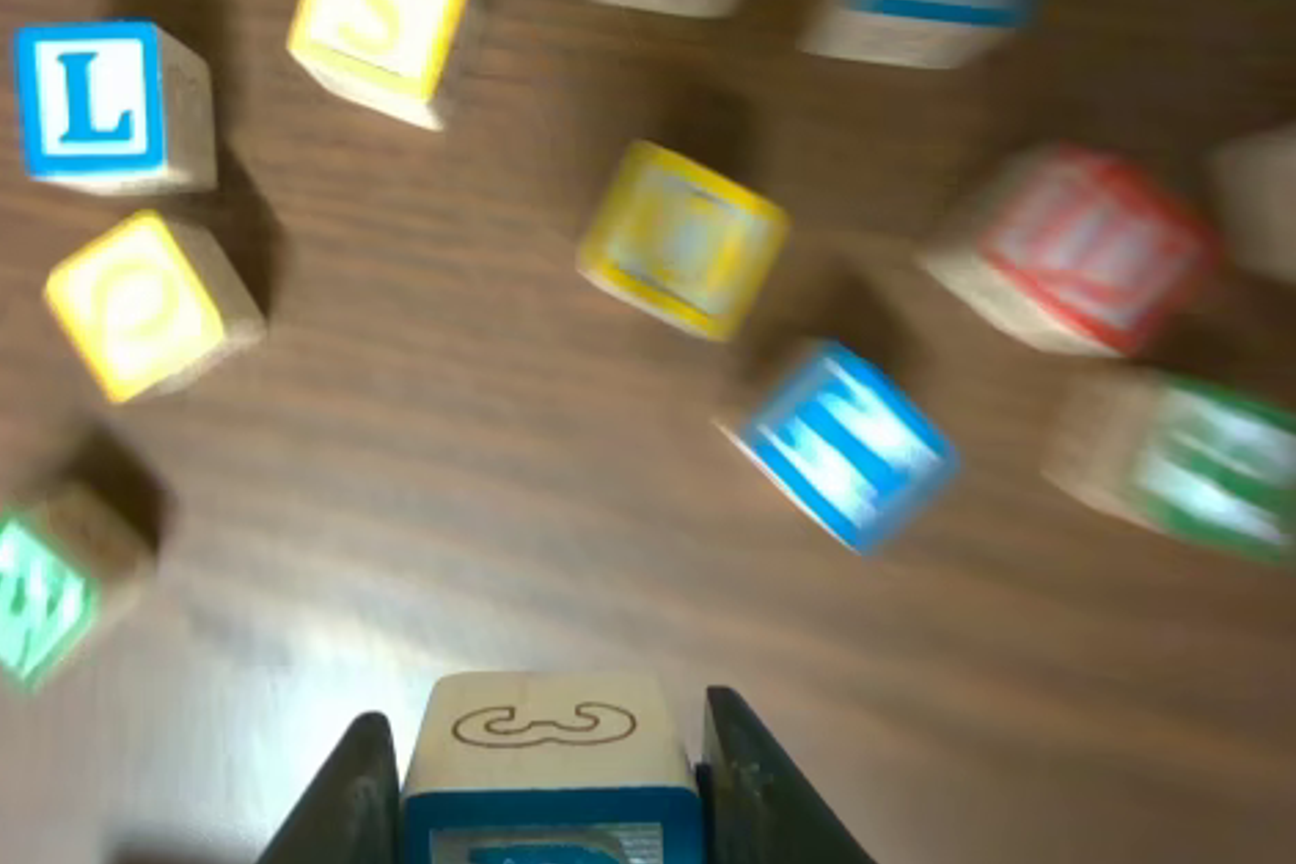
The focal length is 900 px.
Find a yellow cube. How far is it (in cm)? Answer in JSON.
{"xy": [149, 295], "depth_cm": 19.2}
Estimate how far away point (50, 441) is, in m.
0.229
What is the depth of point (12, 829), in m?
0.246
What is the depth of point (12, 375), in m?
0.227
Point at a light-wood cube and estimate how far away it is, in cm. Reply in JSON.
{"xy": [386, 20], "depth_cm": 18.3}
